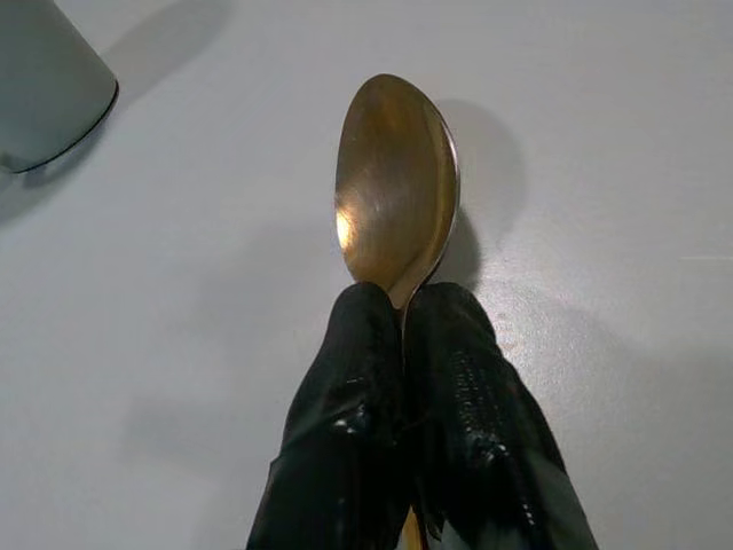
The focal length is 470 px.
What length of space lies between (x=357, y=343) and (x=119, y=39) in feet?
0.837

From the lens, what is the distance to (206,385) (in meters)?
0.128

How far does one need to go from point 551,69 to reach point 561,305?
77 mm

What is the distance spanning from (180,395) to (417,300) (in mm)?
79

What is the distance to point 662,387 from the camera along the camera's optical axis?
0.097m

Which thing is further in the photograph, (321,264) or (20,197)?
(20,197)

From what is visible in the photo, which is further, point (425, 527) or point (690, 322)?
point (690, 322)

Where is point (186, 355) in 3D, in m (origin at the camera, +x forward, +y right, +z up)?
(0.135, -0.051, -0.025)

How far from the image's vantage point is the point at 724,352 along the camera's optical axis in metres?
0.097

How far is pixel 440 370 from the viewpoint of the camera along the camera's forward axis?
68mm

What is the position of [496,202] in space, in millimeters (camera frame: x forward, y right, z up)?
(126, 36, 18)

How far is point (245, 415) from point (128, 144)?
0.469ft

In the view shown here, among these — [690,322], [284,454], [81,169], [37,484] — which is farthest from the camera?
[81,169]

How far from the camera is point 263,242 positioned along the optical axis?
0.472 ft

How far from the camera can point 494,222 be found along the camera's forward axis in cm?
12.4

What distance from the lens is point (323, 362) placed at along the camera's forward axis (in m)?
0.072

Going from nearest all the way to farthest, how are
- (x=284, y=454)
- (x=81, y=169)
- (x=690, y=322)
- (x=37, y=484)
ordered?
1. (x=284, y=454)
2. (x=690, y=322)
3. (x=37, y=484)
4. (x=81, y=169)

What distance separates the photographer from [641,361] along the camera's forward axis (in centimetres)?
10.0

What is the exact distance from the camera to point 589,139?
0.127 metres

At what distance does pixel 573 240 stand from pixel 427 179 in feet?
0.139

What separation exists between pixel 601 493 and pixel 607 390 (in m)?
0.020

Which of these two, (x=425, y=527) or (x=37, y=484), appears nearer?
(x=425, y=527)

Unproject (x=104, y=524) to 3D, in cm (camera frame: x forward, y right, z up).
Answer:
(11.9, -6.6, -6.5)
